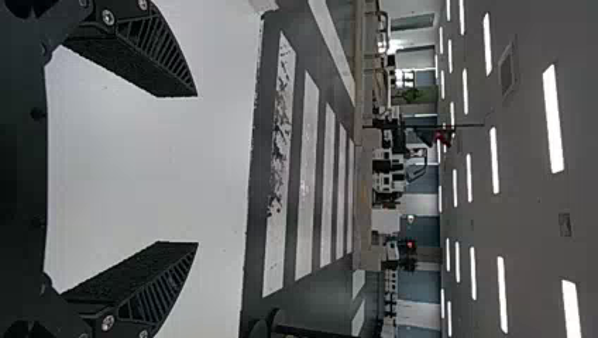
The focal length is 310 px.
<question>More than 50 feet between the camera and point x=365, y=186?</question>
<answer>No.</answer>
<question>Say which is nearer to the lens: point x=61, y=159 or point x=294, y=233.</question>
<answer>Point x=61, y=159.</answer>
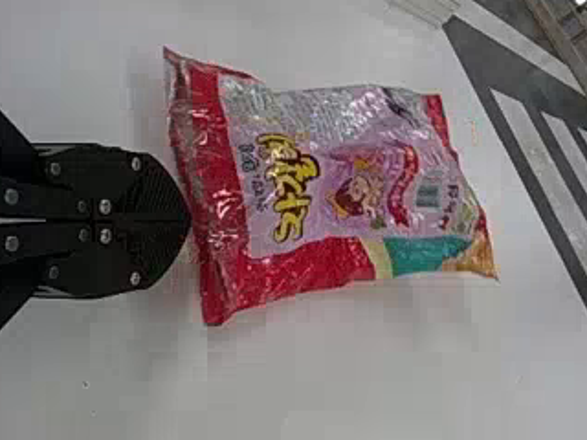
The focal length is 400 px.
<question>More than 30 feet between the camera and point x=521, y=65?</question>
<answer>No.</answer>
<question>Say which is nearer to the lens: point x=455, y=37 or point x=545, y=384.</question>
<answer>Point x=545, y=384.</answer>
